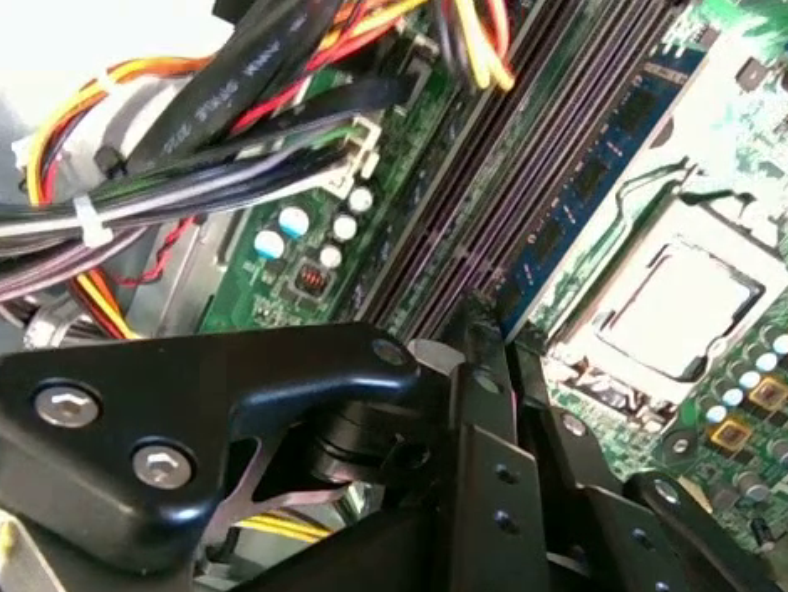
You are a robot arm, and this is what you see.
Question: Guess the length of the processor socket at 693,282.
Answer: 0.064 meters

